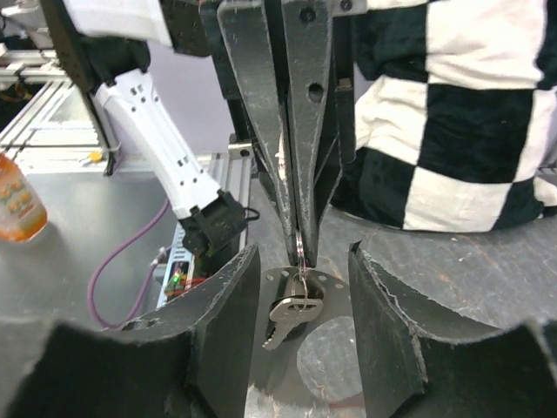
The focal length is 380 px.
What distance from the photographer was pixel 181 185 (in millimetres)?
509

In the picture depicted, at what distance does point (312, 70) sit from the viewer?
17.1 cm

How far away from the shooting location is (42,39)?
0.661m

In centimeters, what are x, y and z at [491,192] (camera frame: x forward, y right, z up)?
(59.1, 35.0, 2.7)

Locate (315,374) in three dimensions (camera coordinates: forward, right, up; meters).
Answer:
(0.508, 0.051, -0.226)

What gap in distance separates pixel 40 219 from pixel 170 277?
0.874 feet

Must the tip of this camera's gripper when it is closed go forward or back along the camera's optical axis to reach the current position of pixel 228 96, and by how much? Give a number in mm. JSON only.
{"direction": "forward", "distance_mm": 57}

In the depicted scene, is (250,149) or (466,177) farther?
(466,177)

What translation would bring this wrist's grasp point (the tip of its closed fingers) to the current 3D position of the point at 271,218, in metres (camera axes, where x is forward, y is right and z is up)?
(0.572, -0.021, 0.000)

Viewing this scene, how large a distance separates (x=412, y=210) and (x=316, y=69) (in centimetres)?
53.2

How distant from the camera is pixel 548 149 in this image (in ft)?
2.734

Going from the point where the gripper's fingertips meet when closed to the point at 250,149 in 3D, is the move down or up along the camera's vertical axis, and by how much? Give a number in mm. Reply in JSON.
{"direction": "up", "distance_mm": 54}

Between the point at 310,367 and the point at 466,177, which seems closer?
the point at 310,367

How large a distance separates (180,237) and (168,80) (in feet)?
1.021

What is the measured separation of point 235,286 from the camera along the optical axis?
102 millimetres

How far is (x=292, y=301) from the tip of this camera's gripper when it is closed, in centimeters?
3.6

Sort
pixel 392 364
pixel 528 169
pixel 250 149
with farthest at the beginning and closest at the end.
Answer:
pixel 528 169 → pixel 250 149 → pixel 392 364

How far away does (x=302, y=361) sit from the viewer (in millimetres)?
522

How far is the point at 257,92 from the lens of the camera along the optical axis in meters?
0.177

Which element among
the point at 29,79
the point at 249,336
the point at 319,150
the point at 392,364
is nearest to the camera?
the point at 392,364

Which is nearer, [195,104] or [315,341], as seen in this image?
[315,341]

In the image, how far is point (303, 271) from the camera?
0.176m

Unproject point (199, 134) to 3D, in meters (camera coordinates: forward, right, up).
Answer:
(0.841, -0.170, 0.163)

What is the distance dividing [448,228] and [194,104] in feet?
1.824

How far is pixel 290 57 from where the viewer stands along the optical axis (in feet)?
0.559

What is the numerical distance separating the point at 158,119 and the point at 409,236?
1.528ft

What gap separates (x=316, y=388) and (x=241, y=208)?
0.269 m
